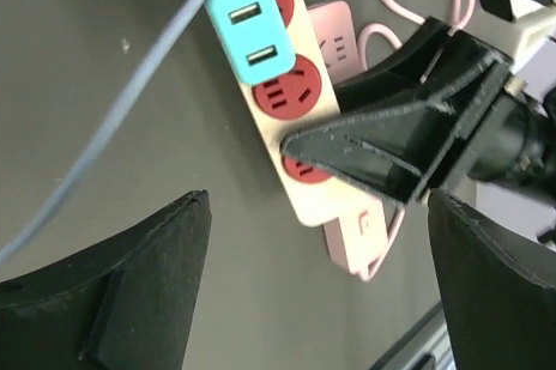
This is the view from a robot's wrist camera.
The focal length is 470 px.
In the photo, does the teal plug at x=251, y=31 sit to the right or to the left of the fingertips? Left
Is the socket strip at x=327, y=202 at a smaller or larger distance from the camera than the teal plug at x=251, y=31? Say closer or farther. Farther
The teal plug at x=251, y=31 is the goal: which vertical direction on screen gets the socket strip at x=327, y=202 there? Up
